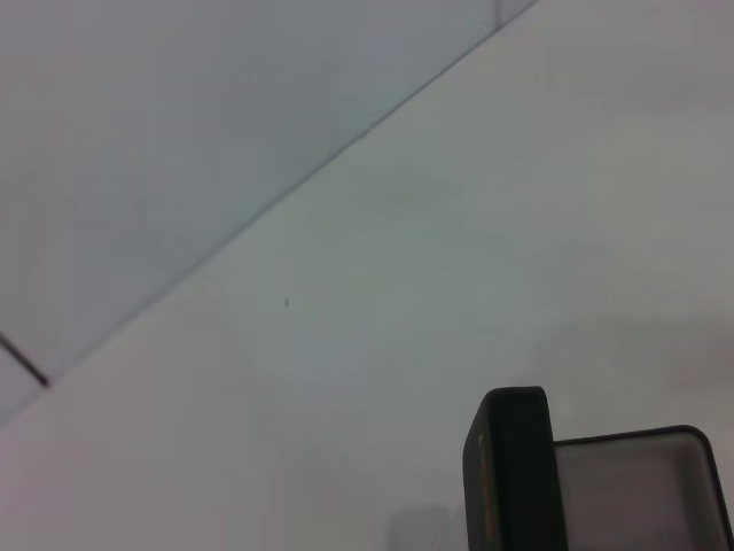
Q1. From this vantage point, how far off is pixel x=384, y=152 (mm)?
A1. 968

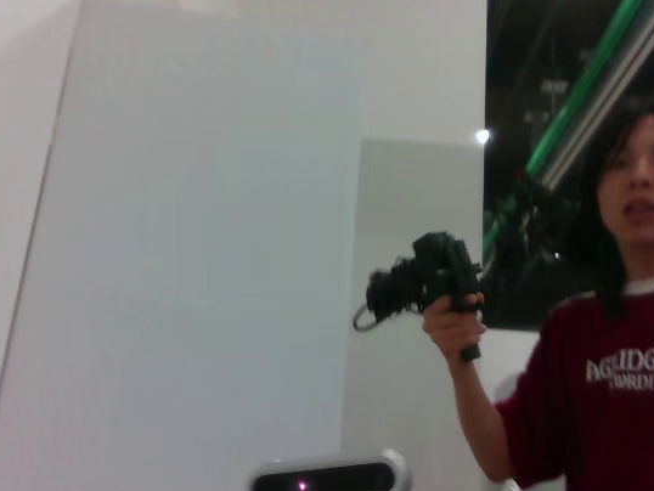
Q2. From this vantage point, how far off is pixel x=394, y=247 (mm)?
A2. 1944

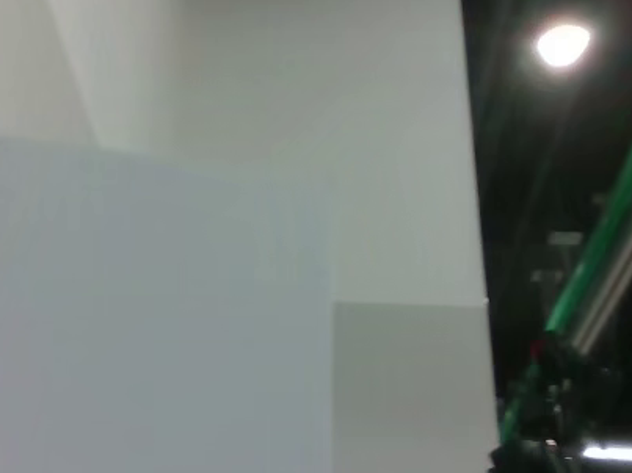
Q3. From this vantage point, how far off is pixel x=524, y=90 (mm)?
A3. 4069

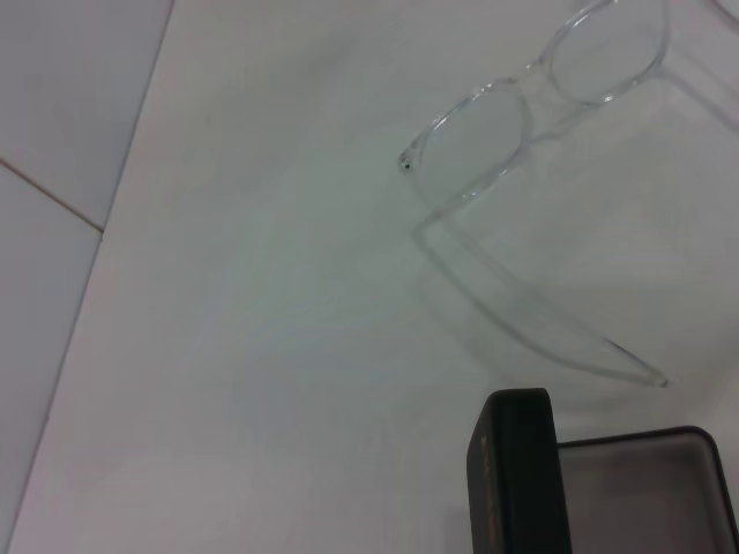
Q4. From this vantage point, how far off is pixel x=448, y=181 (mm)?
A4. 407

